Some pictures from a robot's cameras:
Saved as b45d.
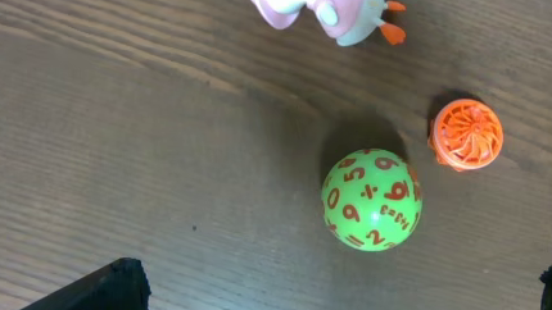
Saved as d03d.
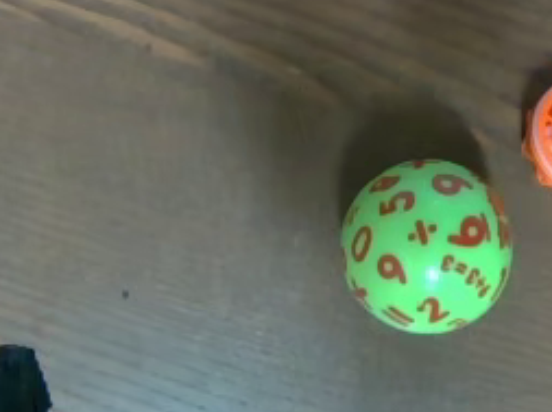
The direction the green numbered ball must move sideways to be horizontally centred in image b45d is left.
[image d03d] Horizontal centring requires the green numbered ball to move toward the left.
